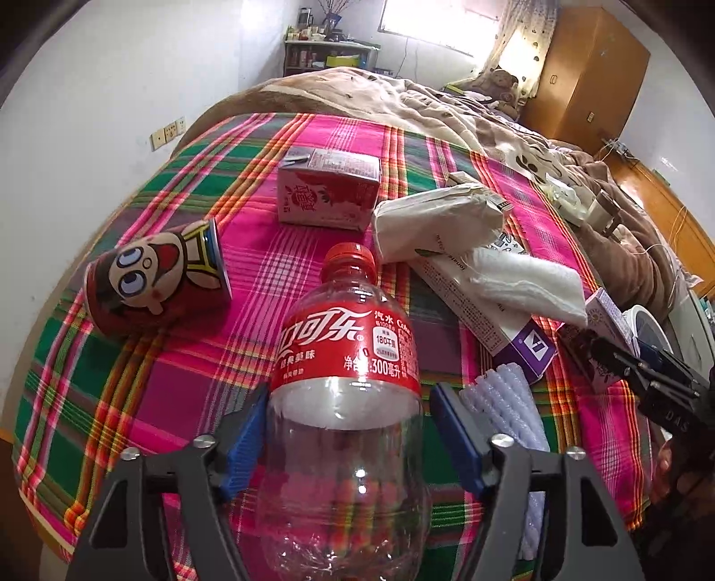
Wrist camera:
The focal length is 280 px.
> I'd like to know the distance between the empty cola bottle seen at x=344, y=380 and the cartoon can seen at x=157, y=282.
A. 4.0 inches
B. 2.6 inches
A
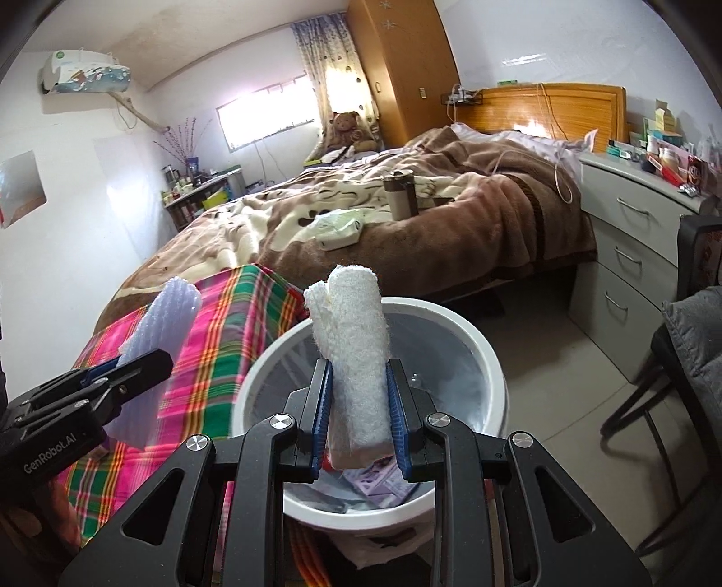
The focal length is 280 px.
> I'd like to know the distance between the spot at pixel x=149, y=187 and the white fuzzy foam roll seen at x=356, y=356.
A. 105.0 inches
B. 58.1 inches
A
